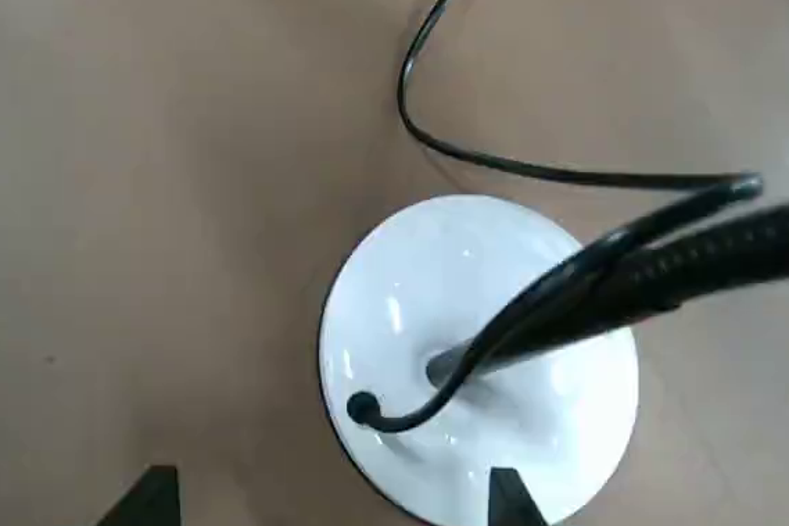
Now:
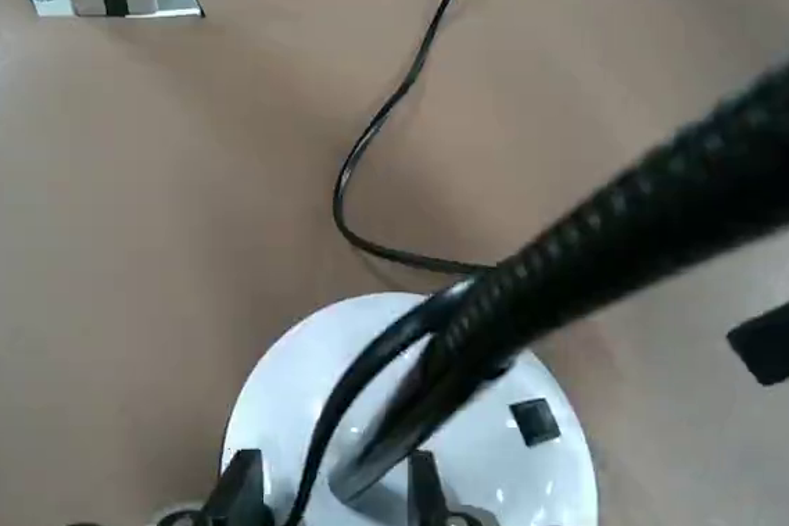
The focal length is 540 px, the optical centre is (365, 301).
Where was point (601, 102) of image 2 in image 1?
out of view
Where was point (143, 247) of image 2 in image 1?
[220, 146]
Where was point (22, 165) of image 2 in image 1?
[89, 59]
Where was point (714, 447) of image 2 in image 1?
[737, 331]
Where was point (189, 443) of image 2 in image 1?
[285, 332]
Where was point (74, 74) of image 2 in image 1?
out of view
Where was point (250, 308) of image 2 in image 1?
[326, 206]
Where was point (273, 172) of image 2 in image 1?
[336, 65]
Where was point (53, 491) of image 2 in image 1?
[174, 375]
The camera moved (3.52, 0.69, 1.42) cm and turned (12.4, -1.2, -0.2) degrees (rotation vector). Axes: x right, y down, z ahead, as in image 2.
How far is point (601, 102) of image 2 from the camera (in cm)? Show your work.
Same point in image 1: out of view, so can't triangulate
Depth ≈ 33.5 cm
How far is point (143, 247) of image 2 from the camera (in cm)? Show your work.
Same point in image 1: (220, 146)
Lens distortion: small
With the camera's turn undone = (220, 146) rotated by (-12.4, 1.2, 0.2) degrees = (238, 267)
Parallax in x = 238 - 143 = 95 px
Pixels from centre = 238 - 365 = -127 px
Depth = (focal length · move right - pixels from centre · move ahead) / parallax = (540 · 3.52 - (-127) · 1.42) / 95 = (1900.8 - (-180.34)) / 95 = 2081.14 / 95 = 21.9 cm
